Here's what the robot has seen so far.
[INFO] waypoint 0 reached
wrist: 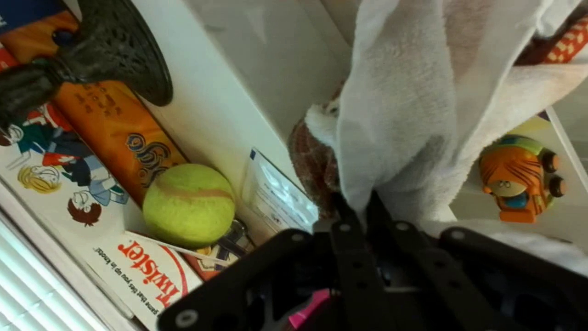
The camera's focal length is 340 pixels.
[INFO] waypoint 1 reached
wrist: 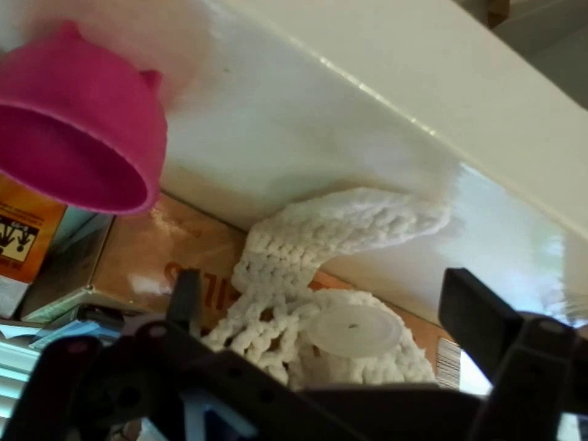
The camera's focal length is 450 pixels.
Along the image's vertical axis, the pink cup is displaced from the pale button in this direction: up.
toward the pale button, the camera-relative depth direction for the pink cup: farther
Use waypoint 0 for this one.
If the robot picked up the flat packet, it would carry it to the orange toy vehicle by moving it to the right in the frame.
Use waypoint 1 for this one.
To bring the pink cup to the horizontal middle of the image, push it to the right.
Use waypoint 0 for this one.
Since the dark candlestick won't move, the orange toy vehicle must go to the left in the image to meet it.
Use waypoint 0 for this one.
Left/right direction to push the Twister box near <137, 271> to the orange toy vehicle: right.
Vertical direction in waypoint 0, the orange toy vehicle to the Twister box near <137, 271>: down.
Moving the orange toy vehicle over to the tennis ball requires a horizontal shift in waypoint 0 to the left.
